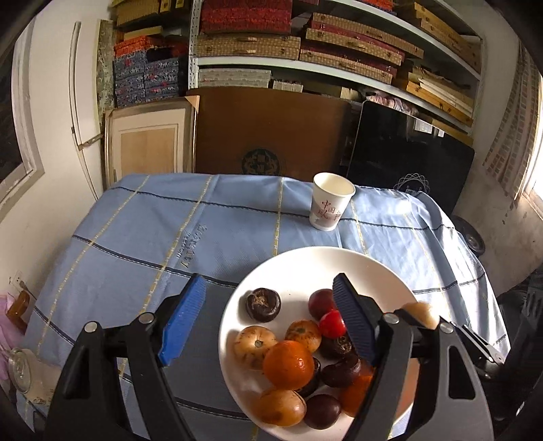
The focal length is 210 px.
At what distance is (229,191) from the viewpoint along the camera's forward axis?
42.0cm

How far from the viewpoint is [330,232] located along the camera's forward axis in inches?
14.29

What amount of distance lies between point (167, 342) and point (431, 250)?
0.48 meters

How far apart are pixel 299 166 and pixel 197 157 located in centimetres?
59.4

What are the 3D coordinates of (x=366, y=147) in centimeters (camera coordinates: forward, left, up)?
(97.3, -52.0, 40.9)

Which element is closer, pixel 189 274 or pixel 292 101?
pixel 189 274

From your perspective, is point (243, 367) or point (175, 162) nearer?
point (243, 367)

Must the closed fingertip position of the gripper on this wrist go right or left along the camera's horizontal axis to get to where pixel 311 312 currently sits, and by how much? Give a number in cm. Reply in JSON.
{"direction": "right", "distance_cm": 4.9}

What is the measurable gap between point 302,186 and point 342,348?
348 millimetres

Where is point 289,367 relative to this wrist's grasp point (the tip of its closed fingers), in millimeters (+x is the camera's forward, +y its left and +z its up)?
(1, -17, -75)

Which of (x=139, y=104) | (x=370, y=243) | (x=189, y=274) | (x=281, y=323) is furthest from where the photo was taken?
(x=139, y=104)

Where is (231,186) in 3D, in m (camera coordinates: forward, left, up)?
(0.430, 0.077, 0.078)

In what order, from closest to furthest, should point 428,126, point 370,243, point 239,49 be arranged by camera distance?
point 370,243
point 239,49
point 428,126

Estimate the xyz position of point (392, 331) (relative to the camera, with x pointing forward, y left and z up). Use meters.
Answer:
(0.061, -0.047, -0.041)

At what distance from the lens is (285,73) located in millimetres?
934

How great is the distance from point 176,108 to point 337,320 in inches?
46.12

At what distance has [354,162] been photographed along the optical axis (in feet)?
3.42

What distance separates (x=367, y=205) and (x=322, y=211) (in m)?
0.16

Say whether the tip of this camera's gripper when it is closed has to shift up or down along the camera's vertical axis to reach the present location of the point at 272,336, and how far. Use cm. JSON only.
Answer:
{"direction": "down", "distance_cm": 7.6}

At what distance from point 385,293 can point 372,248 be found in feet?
0.35

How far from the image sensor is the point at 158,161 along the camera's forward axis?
1042mm

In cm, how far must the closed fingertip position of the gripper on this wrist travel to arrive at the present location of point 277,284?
12.8

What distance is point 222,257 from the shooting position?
0.30 metres

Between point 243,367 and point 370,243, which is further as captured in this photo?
point 370,243

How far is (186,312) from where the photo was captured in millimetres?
88

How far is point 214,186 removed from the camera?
429mm

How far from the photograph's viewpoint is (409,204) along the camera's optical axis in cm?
45.5
